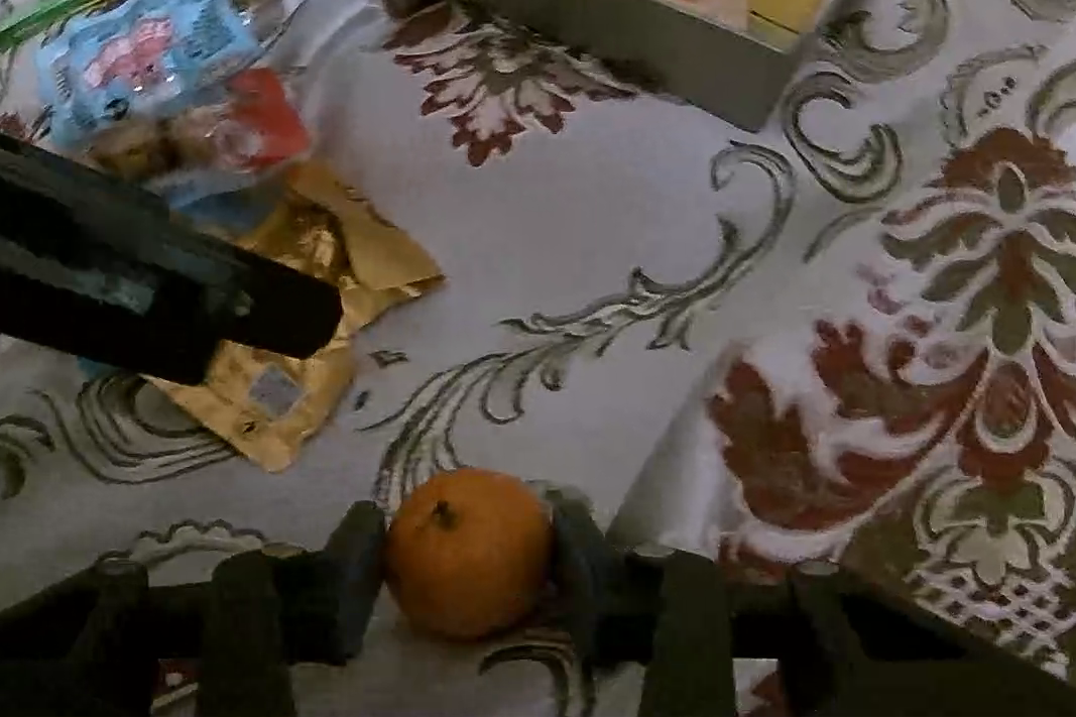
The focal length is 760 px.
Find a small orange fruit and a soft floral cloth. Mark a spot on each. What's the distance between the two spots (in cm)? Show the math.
Small orange fruit: pixel (468, 539), depth ~ 12.4 cm
Soft floral cloth: pixel (939, 330), depth ~ 15.1 cm
Gap across the image ~ 11.5 cm
Depth gap = 15.1 - 12.4 = 2.7 cm
Total distance = sqrt(gap across the image**2 + depth gap**2) = sqrt(11.5**2 + 2.7**2) = 11.8 cm
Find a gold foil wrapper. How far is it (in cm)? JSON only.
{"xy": [266, 402], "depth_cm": 19.8}
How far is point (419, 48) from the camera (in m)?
0.26
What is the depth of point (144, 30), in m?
0.25
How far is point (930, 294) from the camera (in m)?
0.15
